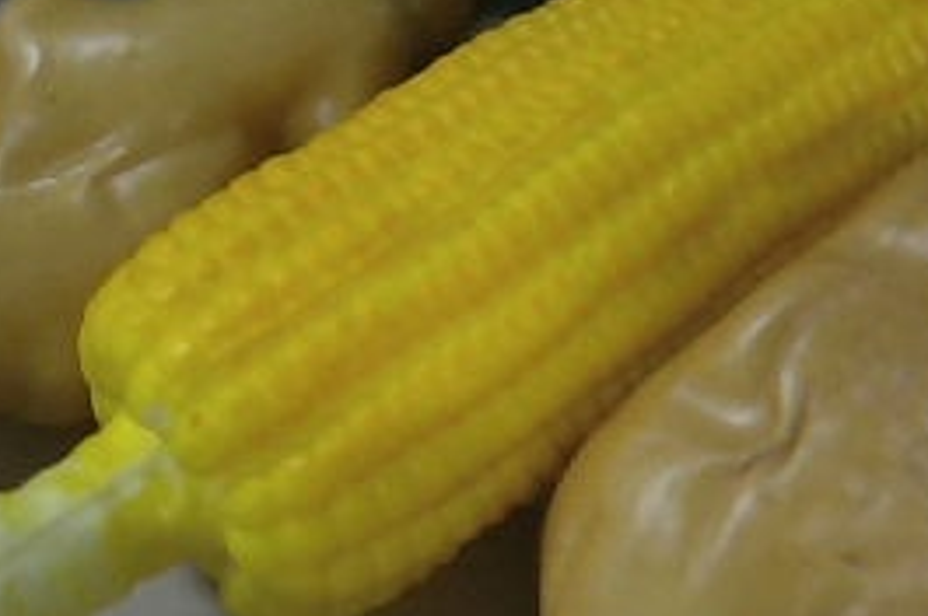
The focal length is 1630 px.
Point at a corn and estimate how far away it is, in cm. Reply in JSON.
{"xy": [365, 351], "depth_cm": 17.4}
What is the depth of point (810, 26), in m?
0.198
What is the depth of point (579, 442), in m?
0.183
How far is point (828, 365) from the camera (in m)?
0.168
